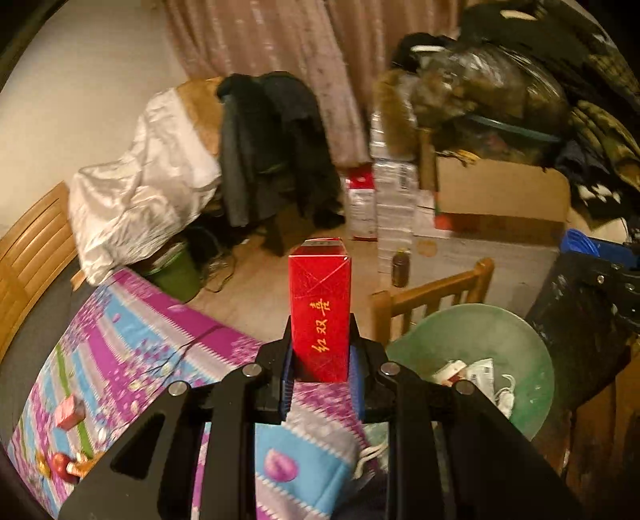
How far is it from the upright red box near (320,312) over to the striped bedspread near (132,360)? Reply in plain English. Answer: Between the upright red box near (320,312) and the striped bedspread near (132,360), the distance is 52.3 cm.
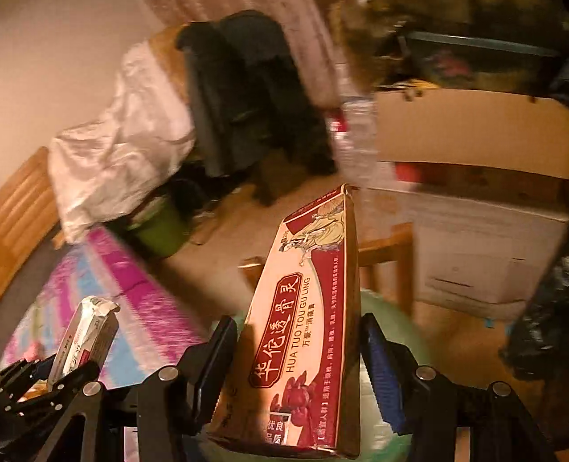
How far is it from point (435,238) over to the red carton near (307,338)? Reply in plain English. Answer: Between point (435,238) and the red carton near (307,338), the distance is 59.7 cm.
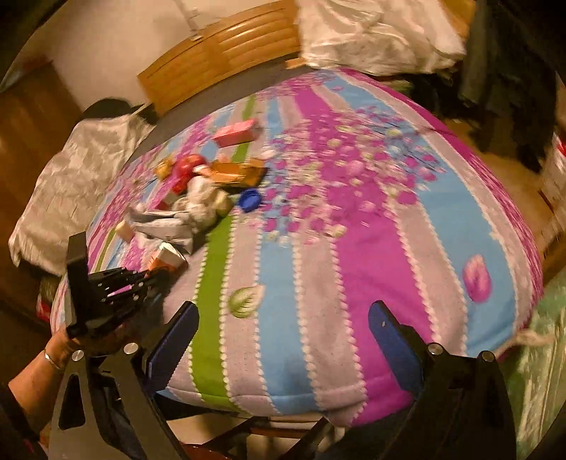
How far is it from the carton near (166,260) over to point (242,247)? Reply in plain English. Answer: Between the carton near (166,260) and point (242,247), the distance is 12.2 cm.
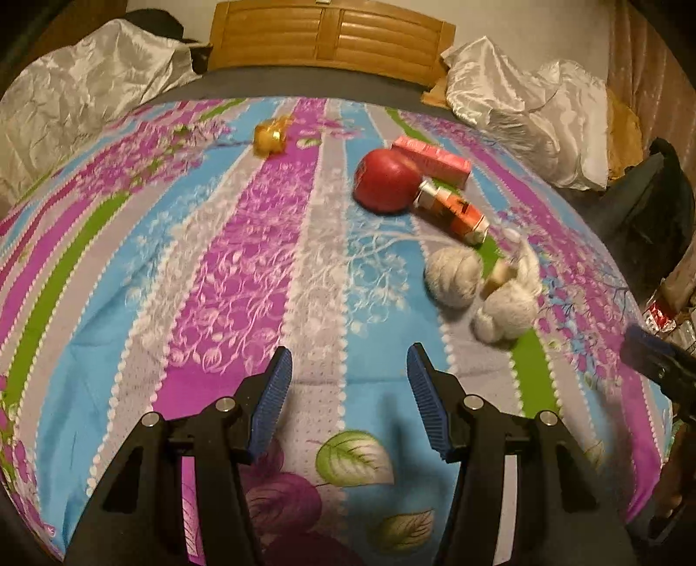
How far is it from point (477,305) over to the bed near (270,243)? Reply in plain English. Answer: Between point (477,305) and the bed near (270,243), the distance is 18.7 cm.
